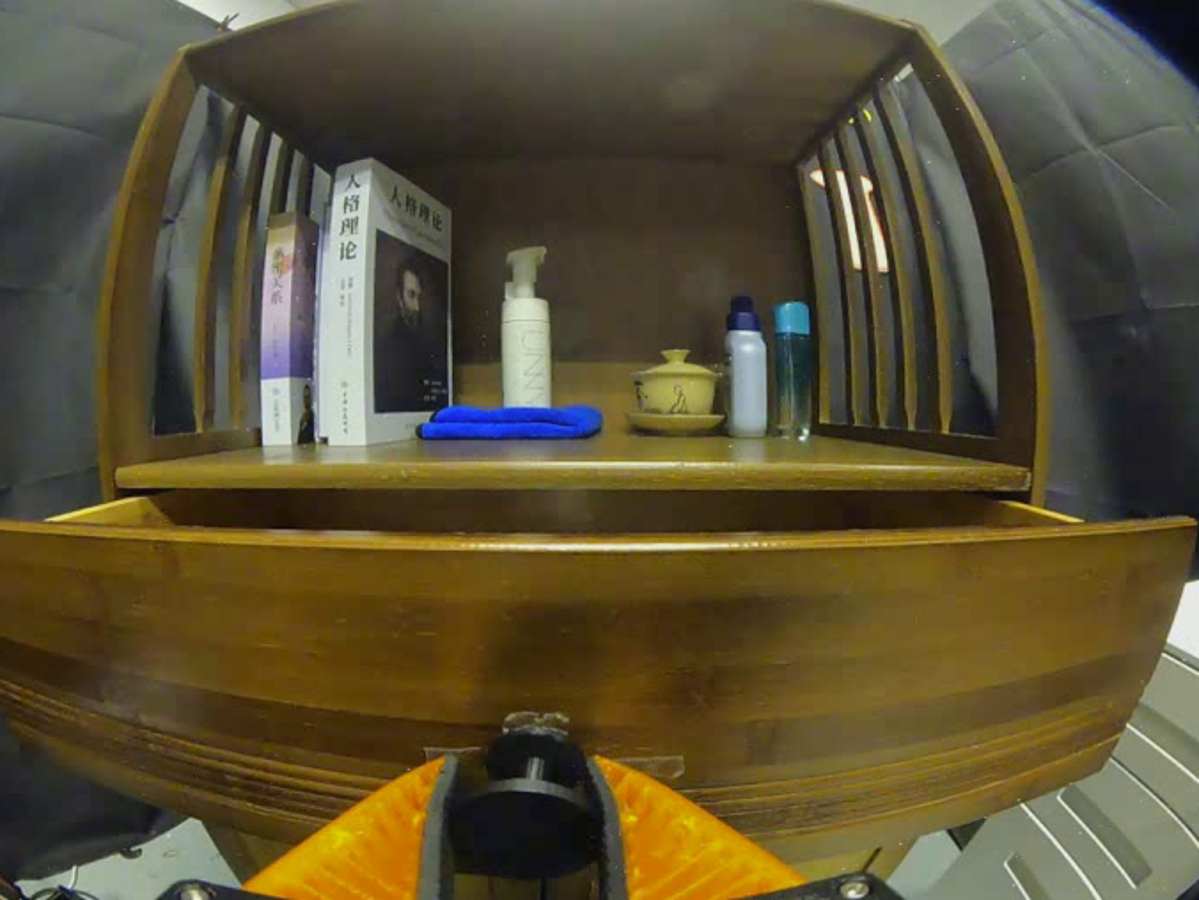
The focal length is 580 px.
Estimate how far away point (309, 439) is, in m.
0.487
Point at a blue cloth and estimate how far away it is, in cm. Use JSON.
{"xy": [467, 421], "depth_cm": 47.3}
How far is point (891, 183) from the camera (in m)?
0.315
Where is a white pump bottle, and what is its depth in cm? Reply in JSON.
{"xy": [522, 306], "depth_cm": 49.4}
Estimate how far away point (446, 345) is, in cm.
54.3
